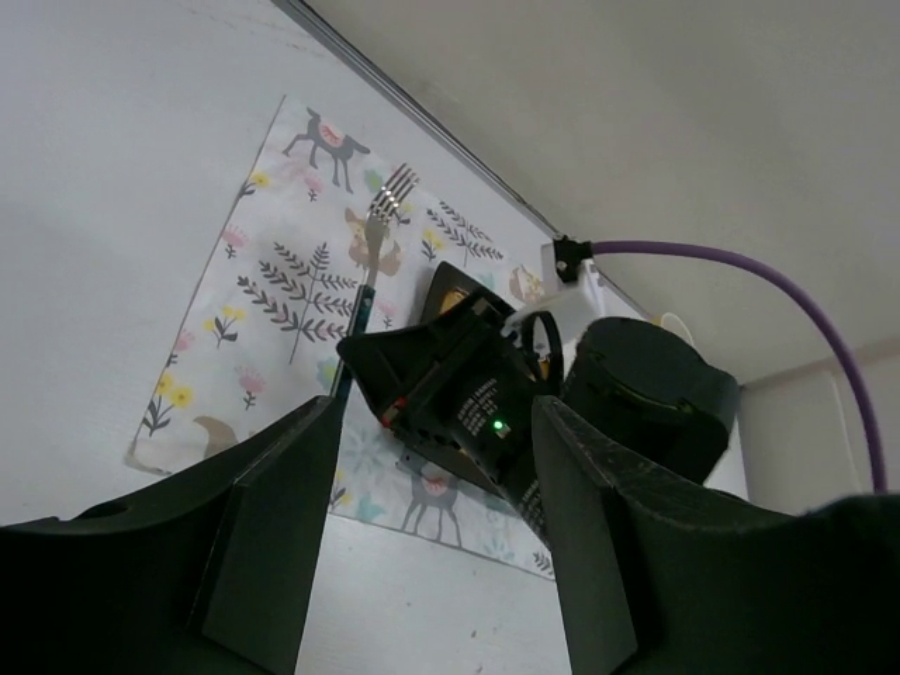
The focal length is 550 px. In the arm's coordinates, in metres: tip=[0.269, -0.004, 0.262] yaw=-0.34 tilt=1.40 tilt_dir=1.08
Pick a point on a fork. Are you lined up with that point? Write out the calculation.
Fork: pixel (377, 227)
Where the gripper would land if lowered vertically: (161, 520)
Offset right in the picture ≈ 0.132 m
Offset up in the picture ≈ 0.280 m
Picture right, in the arm's axes = (cos(yaw), sin(yaw)) = (cos(-0.34), sin(-0.34)) = (0.943, -0.333)
Picture up, in the arm's axes = (-sin(yaw), cos(yaw)) = (0.333, 0.943)
Move = offset right · picture right + offset up · picture up = 0.132 · (0.943, -0.333) + 0.280 · (0.333, 0.943) = (0.218, 0.220) m
Goal = tip + move = (0.269, -0.004) + (0.218, 0.220) = (0.487, 0.216) m
Distance to move = √(0.218² + 0.220²) = 0.310 m
Lined up (within 0.02 m)? 0.310 ≥ 0.02, so no
